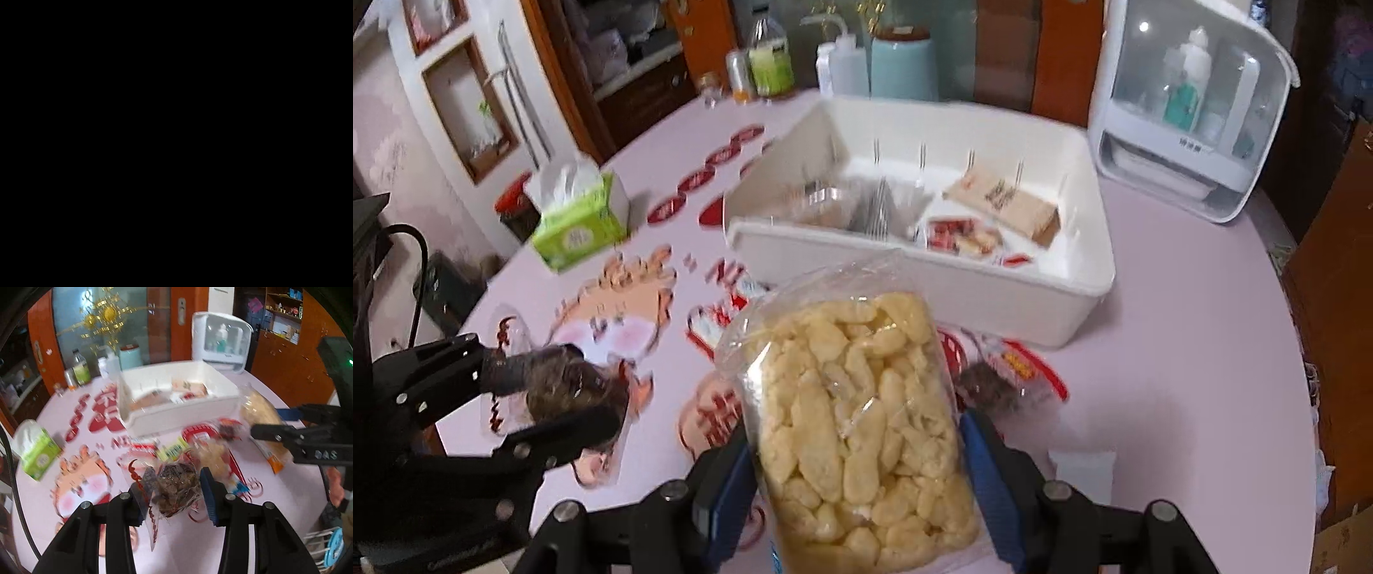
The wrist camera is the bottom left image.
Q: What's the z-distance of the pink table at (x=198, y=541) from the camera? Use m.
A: 0.18
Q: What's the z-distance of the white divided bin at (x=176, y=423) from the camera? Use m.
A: 0.32
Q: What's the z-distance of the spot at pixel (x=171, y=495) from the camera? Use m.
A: 0.10
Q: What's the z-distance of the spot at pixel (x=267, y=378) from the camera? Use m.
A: 1.59
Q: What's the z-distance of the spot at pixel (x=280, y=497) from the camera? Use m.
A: 0.22
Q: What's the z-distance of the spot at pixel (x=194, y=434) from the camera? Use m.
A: 0.34
